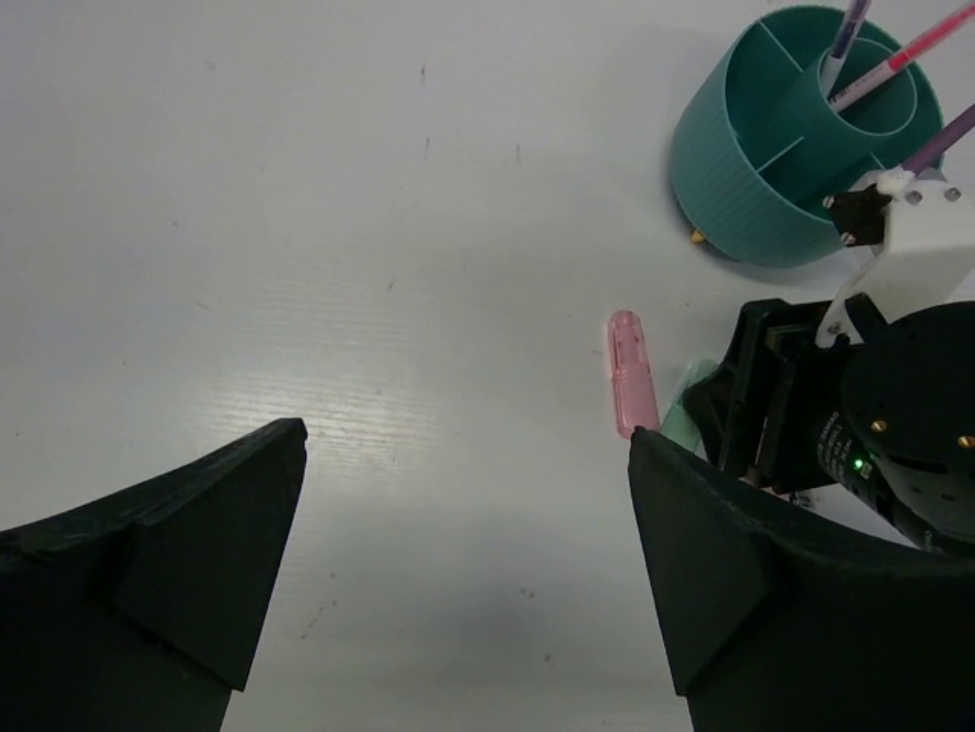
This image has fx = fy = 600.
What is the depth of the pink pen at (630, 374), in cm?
40.0
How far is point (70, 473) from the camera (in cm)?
33.9
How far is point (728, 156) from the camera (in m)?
0.347
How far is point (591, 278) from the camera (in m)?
0.411
